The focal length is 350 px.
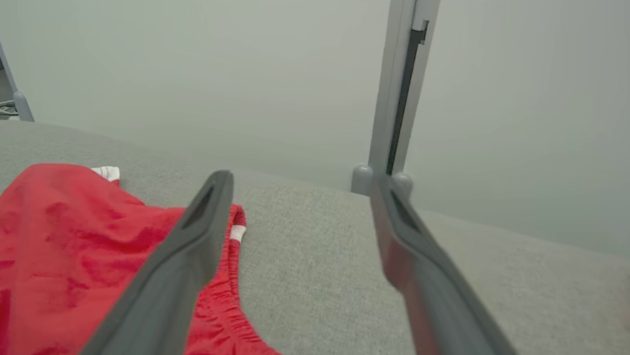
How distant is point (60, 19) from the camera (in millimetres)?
739

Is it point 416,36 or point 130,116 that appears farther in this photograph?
point 130,116

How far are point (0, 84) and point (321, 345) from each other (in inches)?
86.70

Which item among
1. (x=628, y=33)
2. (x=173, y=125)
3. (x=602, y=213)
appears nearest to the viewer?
(x=628, y=33)

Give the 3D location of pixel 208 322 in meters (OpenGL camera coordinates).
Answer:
(-0.059, -0.080, -0.194)

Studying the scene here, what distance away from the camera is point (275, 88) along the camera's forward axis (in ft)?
2.098

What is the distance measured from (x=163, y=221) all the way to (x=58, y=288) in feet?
0.241

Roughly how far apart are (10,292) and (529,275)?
0.364 m

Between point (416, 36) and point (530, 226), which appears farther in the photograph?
point (530, 226)

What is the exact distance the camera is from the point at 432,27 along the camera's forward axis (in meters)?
0.507

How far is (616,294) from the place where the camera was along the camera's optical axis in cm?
27.6

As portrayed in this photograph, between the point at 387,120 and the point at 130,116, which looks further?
the point at 130,116

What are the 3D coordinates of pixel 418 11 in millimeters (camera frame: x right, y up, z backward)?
(151, 244, -506)

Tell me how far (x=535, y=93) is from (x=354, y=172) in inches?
12.27

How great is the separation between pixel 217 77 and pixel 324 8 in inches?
9.97

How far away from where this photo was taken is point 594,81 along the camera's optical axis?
47.1cm

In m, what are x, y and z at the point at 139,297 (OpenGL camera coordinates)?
(-0.033, -0.022, -0.065)

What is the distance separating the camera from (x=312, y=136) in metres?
0.662

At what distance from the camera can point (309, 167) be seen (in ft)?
2.299

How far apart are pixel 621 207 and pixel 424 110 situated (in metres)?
0.334

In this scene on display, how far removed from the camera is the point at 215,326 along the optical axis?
0.191 m

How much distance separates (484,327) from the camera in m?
0.066

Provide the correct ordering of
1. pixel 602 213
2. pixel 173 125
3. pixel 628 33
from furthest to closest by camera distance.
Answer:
pixel 173 125 > pixel 602 213 > pixel 628 33
